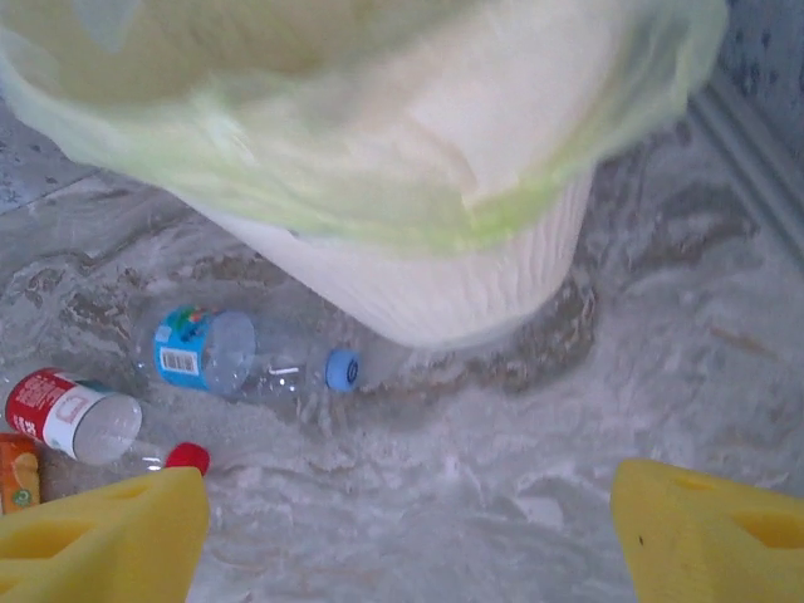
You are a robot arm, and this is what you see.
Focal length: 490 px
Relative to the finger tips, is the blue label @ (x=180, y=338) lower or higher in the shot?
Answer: In the shot, the blue label @ (x=180, y=338) appears higher than the finger tips.
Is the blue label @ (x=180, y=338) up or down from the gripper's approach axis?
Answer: Move down.
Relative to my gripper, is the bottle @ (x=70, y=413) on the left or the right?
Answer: The bottle @ (x=70, y=413)? left.
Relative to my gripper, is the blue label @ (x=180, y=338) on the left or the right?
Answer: The blue label @ (x=180, y=338)? left.
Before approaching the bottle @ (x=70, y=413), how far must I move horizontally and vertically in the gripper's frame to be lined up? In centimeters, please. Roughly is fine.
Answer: The gripper should go 28 centimeters left and 18 centimeters down.
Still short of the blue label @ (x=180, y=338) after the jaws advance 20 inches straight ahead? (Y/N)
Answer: N.
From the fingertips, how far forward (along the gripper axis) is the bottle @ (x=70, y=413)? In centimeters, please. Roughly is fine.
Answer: 26 centimeters along the approach axis.
